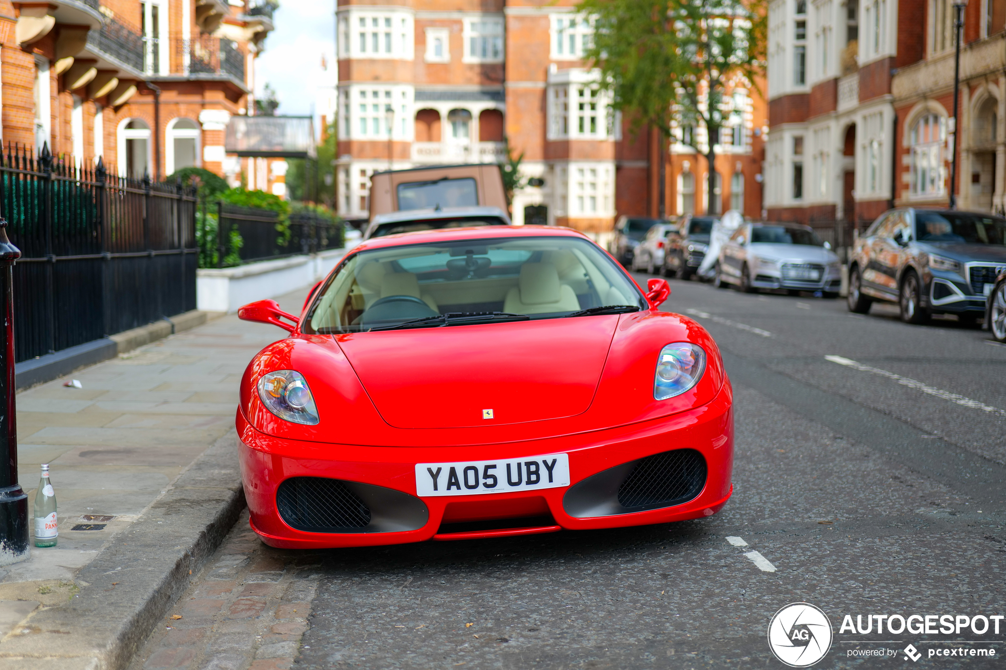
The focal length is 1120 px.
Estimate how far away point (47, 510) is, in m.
4.238
